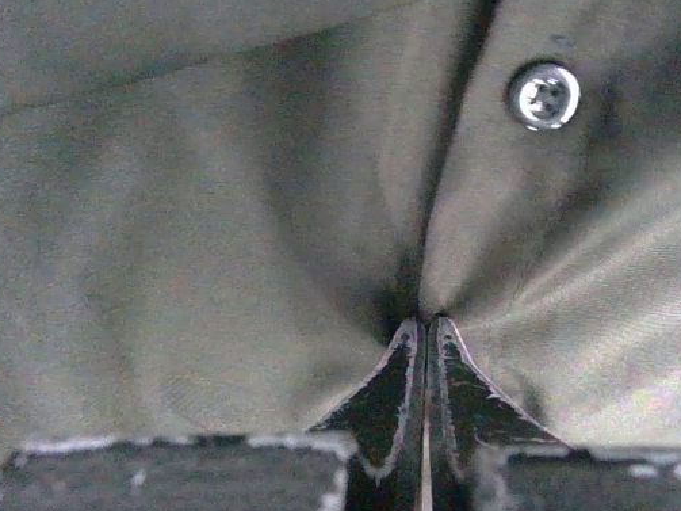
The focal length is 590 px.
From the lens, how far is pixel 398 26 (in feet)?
0.339

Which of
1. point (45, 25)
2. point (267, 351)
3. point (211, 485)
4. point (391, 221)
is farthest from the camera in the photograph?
point (267, 351)

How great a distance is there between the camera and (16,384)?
0.154m

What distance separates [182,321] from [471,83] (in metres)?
0.085

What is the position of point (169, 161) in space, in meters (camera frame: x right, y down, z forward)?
(-0.032, -0.018, 0.119)

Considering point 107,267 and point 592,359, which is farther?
point 592,359

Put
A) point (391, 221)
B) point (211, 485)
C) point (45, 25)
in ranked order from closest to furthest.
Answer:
point (211, 485)
point (45, 25)
point (391, 221)

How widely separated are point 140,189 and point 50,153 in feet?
0.052

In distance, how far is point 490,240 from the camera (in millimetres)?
132

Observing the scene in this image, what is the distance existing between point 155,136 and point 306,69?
0.103 ft

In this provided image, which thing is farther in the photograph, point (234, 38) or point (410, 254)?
point (410, 254)

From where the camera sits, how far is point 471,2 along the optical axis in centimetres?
10.1

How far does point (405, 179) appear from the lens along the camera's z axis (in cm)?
12.2

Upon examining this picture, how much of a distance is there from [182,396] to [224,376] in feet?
0.044

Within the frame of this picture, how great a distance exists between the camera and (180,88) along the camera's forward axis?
0.111m

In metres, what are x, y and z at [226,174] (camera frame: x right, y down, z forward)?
(-0.022, -0.016, 0.120)

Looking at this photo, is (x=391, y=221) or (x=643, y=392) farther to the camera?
(x=643, y=392)

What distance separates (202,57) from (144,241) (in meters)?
0.043

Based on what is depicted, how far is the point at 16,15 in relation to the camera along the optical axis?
0.101m

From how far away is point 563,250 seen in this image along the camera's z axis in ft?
0.416

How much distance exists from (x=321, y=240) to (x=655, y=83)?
0.077 metres

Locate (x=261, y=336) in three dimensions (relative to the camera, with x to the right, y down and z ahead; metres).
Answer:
(-0.018, 0.020, 0.147)

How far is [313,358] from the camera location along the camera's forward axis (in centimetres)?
15.1
